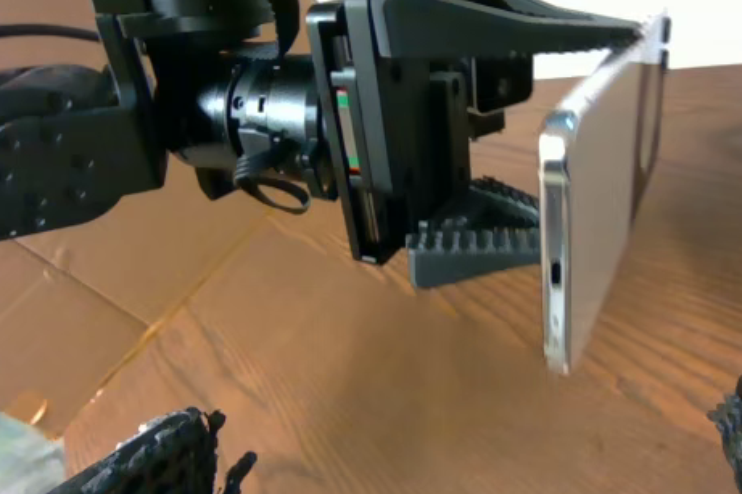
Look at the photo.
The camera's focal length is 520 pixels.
Question: Which direction along each gripper axis, and how far, to get the fingertips on the phone? I need it in mm. Use signs: + is right and up and forward.
Answer: (35, 45, 52)

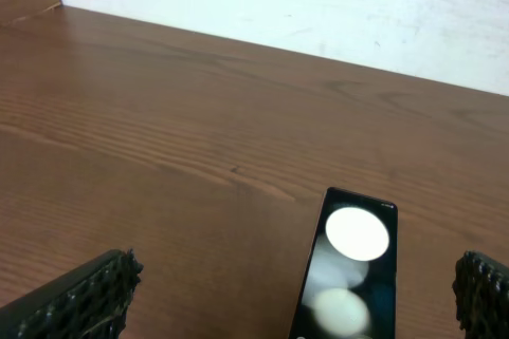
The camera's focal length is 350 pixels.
Question: Which direction along each gripper axis, and how far, to get the fingertips on the phone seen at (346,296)? I need it in mm. Use signs: + is right and up and forward.
Answer: (35, -134, 106)

